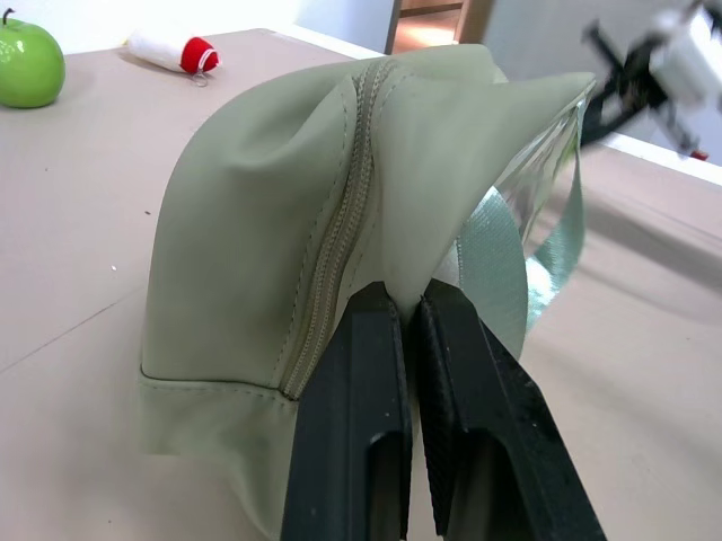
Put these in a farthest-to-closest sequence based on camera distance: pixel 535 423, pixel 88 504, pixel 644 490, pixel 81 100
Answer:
pixel 81 100 → pixel 644 490 → pixel 88 504 → pixel 535 423

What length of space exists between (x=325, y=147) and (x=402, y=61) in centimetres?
3.2

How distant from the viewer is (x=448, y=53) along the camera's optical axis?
0.421 ft

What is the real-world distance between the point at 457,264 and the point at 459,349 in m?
0.04

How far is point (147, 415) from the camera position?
145 mm

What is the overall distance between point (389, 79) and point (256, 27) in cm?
80.9

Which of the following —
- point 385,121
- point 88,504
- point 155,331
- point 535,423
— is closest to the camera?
point 535,423

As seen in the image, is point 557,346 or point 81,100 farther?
point 81,100

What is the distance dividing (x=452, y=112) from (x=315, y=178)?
3.5 centimetres

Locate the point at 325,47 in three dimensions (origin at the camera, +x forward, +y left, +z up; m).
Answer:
(0.779, 0.064, 0.389)

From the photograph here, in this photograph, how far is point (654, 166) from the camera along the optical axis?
59.3 centimetres

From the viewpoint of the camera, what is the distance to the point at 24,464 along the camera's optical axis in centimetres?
17.2

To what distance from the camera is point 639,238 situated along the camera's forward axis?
41.2 centimetres

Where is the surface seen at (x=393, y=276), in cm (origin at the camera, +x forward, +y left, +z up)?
(9.0, -0.6, -0.1)

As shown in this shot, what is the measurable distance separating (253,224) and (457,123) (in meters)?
0.05

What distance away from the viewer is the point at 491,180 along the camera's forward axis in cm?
9.1

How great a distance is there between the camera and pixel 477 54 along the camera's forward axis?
13.9 cm

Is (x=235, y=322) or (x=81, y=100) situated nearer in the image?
(x=235, y=322)

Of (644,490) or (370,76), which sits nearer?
(370,76)

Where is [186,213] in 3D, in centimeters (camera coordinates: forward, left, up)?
(11.4, 4.5, 1.5)

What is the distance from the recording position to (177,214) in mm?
115

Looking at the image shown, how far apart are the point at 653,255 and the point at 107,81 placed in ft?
1.88

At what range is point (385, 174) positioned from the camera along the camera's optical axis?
9.8cm
